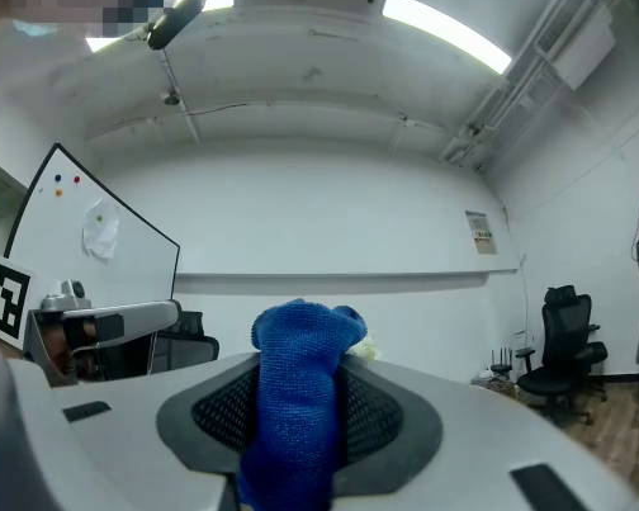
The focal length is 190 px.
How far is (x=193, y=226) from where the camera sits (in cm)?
152.5

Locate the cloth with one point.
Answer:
[297, 421]

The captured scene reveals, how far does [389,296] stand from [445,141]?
84.61 inches

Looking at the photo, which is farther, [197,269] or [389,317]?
[389,317]

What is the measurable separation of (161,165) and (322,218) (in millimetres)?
2022

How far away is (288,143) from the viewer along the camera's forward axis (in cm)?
199.8

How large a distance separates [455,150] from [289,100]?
2.19 meters

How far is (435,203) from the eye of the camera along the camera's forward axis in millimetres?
1973

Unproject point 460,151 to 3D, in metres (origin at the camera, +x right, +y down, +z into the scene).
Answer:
(1.901, -1.391, 2.090)

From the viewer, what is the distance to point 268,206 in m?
1.68

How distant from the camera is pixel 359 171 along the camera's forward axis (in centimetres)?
196.8

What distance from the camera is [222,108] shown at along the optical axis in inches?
58.57

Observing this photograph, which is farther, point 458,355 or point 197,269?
point 458,355

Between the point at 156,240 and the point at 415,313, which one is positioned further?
the point at 415,313

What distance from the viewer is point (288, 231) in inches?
63.93

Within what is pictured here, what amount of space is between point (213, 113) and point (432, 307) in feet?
10.03

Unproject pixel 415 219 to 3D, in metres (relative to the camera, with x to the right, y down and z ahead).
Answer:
(0.979, -0.365, 1.848)

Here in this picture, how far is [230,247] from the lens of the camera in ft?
4.94
